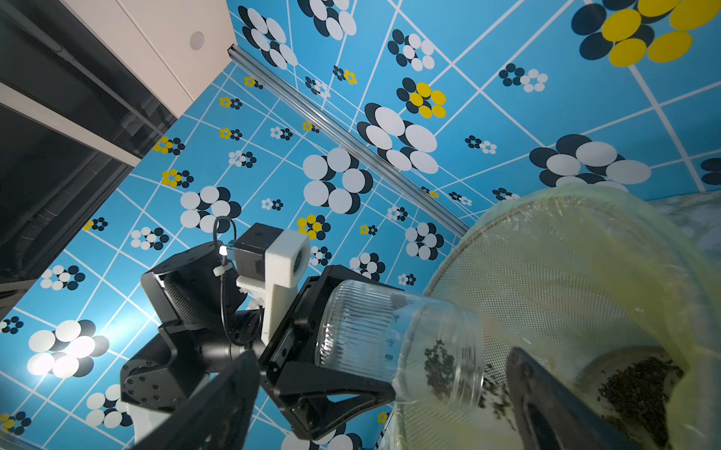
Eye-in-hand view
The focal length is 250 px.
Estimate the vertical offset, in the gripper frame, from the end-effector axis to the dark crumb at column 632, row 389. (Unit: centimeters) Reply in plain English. For the arm to point straight at the dark crumb at column 632, row 389, its up/down shift in the gripper's own frame is 23.8 centimeters down.
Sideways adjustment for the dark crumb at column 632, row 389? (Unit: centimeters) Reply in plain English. Laterally, the dark crumb at column 632, row 389 lies away from the gripper tips by 32.7 centimeters to the right.
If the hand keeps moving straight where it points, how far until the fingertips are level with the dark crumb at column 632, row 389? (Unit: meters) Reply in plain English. Only counting the approach direction, the dark crumb at column 632, row 389 is forward of the fingertip plane by 0.137 meters.
